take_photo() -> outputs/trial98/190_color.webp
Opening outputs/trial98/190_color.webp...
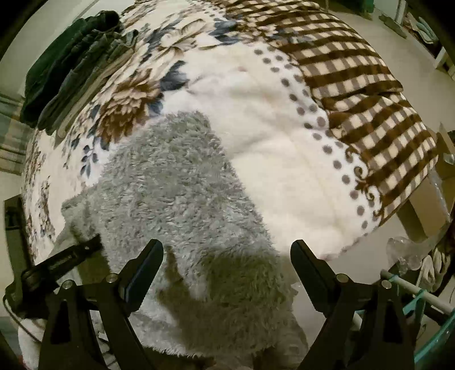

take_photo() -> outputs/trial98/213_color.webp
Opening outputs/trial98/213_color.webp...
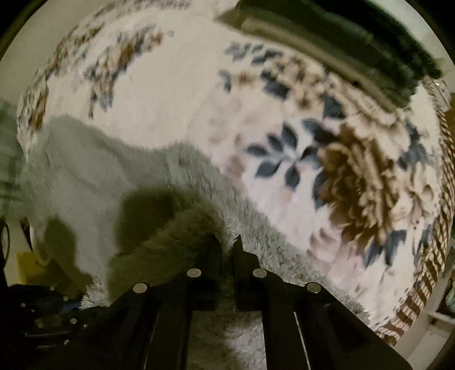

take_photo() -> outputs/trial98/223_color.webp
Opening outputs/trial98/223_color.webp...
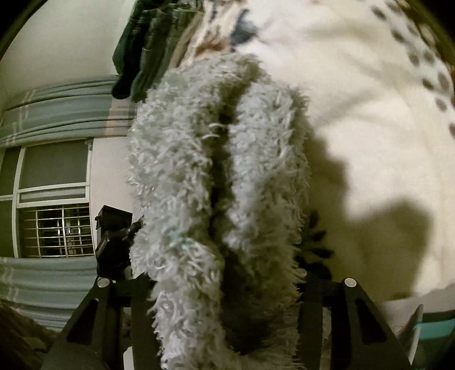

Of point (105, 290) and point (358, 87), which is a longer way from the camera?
Looking at point (105, 290) and point (358, 87), the one further back is point (358, 87).
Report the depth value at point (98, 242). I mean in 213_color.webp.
Point (98, 242) has a depth from the camera of 18.4 cm.
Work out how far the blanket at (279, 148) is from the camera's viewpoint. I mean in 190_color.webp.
The camera is separated from the blanket at (279, 148) by 18.1 cm.
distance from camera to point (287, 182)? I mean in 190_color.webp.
Along the camera's viewing axis, point (287, 182) is 17.4 cm out.
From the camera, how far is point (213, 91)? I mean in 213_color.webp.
The estimated depth of point (213, 91) from the camera is 20.6 cm.
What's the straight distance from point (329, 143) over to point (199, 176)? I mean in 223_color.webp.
Measured in 3D, the distance from point (329, 143) to point (199, 176) is 10.2 cm.
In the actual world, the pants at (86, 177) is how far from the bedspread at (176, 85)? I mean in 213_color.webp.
The actual distance between the pants at (86, 177) and the bedspread at (176, 85) is close to 18.3 cm.
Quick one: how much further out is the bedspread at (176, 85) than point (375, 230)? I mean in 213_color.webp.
The bedspread at (176, 85) is more remote from the camera than point (375, 230) by 4.5 cm.
